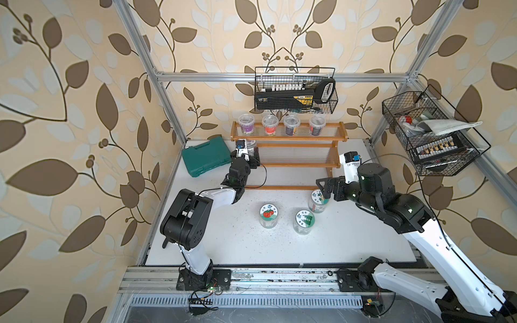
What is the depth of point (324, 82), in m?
0.839
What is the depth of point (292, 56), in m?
0.879
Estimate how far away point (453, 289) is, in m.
0.411
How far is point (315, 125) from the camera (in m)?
0.806
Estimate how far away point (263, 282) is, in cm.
76.4
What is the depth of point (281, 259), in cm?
80.9
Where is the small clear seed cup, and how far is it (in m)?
(292, 122), 0.819 m
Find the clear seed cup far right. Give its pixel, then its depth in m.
(317, 123), 0.811 m
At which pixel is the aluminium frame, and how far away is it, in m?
(153, 77), 0.923 m
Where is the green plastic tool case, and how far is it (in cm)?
(200, 159), 110.2 cm
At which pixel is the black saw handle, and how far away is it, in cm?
(320, 87), 85.6 cm
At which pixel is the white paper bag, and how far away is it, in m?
(438, 127), 0.650 m
